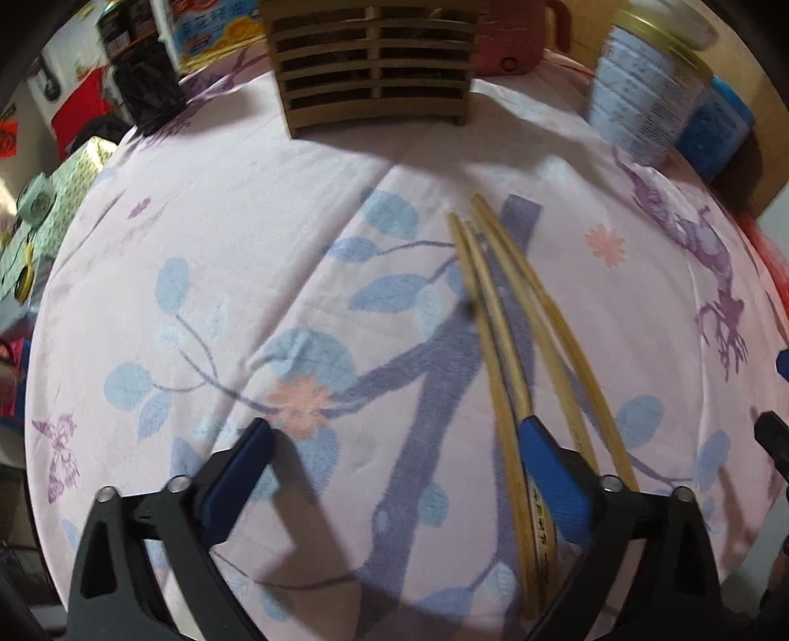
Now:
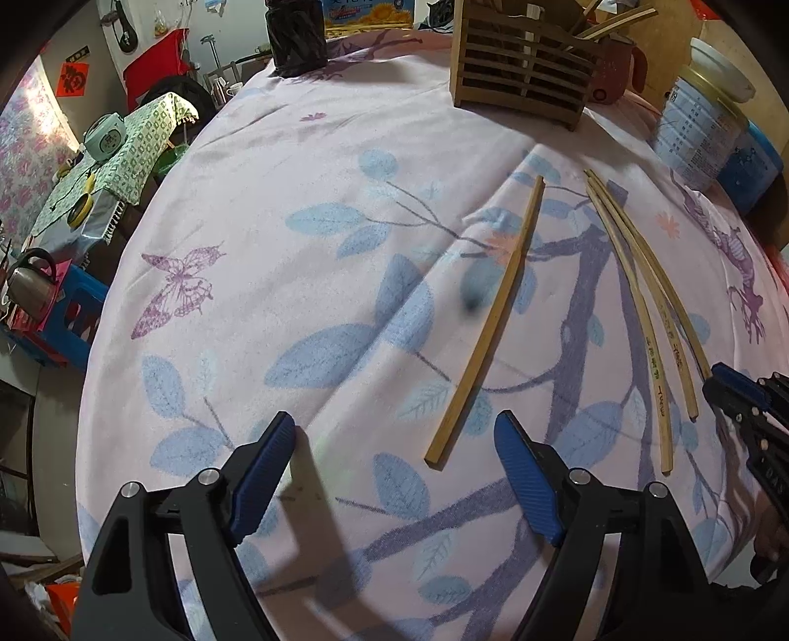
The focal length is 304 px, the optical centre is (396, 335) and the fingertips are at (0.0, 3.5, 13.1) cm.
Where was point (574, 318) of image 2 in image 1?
[396, 497]
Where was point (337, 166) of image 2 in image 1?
[138, 296]
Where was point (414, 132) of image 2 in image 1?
[223, 208]
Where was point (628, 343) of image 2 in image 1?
[494, 505]
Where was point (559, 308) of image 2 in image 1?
[373, 486]
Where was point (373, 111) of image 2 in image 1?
[194, 182]
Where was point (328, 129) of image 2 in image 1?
[142, 231]
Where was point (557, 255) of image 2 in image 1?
[380, 394]
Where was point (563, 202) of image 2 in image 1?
[412, 274]
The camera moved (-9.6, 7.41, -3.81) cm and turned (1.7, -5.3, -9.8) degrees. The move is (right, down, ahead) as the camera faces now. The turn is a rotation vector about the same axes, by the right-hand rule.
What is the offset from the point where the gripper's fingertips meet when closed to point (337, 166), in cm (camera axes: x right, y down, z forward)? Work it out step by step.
Same point in image 1: (138, 296)
Lens distortion: too large to triangulate
Depth by eye ≈ 18.6 cm
Right of the camera ≈ -4.1 cm
Down from the camera ≈ -11.8 cm
From the fingertips = (right, down, depth) - fingertips = (-4.1, -11.8, 18.6) - (0.0, 3.5, 13.1) = (-4.1, -15.3, 5.5) cm
Is that point where the fingertips would close? no
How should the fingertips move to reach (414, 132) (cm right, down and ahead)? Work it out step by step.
Same point in image 1: (223, 208)
Lens distortion: too large to triangulate
Depth by eye ≈ 20.8 cm
Right of the camera ≈ 1.5 cm
Down from the camera ≈ -16.6 cm
From the fingertips = (right, down, depth) - fingertips = (1.5, -16.6, 20.8) - (0.0, 3.5, 13.1) = (1.5, -20.1, 7.7) cm
Is that point where the fingertips would close? no
